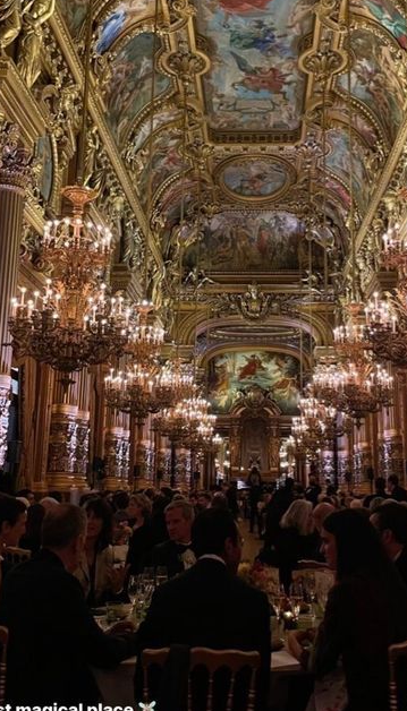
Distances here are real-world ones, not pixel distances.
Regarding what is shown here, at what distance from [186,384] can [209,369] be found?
2256cm

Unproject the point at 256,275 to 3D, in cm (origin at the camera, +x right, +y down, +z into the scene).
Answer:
(213, -320, 2916)

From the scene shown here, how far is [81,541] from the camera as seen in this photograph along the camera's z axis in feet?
11.7

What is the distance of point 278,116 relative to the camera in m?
20.1

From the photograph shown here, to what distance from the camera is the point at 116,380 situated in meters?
13.1

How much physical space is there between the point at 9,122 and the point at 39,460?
19.9ft

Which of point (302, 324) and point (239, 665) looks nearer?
point (239, 665)

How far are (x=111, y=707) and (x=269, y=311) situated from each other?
85.6ft

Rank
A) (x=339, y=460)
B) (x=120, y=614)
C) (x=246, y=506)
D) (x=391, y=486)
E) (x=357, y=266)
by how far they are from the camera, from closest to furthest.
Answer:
(x=120, y=614) → (x=391, y=486) → (x=357, y=266) → (x=339, y=460) → (x=246, y=506)

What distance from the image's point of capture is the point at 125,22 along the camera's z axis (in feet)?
49.2

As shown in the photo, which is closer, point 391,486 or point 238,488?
point 391,486

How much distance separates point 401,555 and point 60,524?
1694 millimetres

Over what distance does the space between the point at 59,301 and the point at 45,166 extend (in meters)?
6.00

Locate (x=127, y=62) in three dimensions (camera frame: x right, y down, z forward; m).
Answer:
(-1.72, -6.65, 16.42)

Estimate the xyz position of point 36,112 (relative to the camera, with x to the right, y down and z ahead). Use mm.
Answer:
(-2476, -3613, 10815)

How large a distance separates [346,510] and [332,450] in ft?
81.9

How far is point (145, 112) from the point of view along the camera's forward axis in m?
18.4

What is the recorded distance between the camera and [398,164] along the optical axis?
16880mm

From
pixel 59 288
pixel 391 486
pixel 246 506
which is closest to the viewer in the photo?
pixel 59 288

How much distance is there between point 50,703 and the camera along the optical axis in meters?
3.13

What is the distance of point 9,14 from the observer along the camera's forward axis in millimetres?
9929

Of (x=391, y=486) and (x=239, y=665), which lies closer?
(x=239, y=665)

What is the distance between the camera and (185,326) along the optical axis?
2930 centimetres
